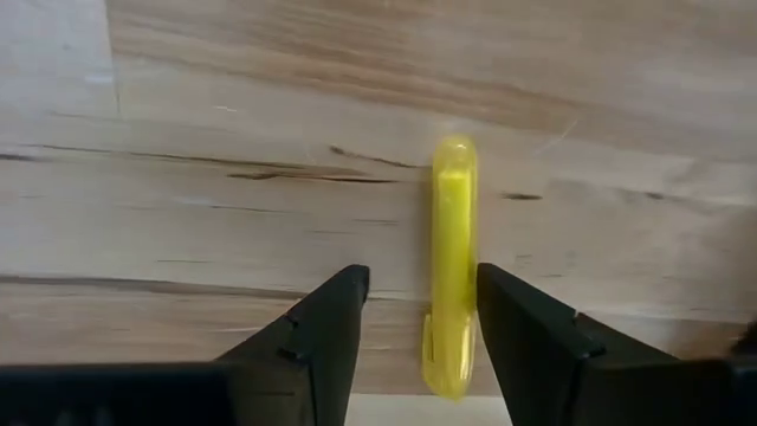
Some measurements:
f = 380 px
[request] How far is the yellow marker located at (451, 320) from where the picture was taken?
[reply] 10.4 cm
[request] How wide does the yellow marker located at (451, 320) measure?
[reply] 1.2 cm
